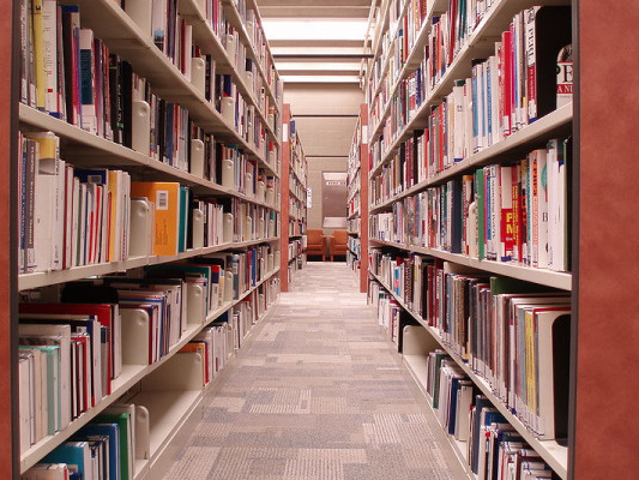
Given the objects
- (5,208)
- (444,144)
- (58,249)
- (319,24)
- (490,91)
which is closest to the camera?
(5,208)

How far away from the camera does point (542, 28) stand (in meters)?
1.16

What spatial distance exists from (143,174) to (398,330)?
188 centimetres

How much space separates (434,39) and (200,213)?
52.2 inches

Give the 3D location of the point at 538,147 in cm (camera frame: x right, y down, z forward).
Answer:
(62, -26, 145)

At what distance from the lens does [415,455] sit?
2007 mm

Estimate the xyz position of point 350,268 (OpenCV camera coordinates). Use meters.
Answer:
(0.63, 0.57, 10.47)

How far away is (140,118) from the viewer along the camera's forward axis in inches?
66.6

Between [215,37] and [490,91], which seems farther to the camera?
[215,37]

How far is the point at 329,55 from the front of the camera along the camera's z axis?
9.86 metres

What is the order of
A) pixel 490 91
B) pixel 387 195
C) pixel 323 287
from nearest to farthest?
pixel 490 91 → pixel 387 195 → pixel 323 287

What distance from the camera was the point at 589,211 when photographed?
0.92 meters

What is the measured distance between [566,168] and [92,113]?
1133 mm

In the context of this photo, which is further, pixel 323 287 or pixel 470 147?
pixel 323 287

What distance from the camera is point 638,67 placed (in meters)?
0.90

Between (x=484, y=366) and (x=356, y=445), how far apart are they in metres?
0.78

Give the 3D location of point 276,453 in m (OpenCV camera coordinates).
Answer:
(-0.17, 0.84, 2.02)

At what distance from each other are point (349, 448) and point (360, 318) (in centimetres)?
291

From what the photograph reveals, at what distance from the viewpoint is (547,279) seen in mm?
1065

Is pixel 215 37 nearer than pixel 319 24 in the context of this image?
Yes

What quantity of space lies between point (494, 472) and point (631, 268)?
799 millimetres

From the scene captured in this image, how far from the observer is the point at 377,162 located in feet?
16.1

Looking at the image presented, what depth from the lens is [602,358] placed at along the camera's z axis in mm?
919
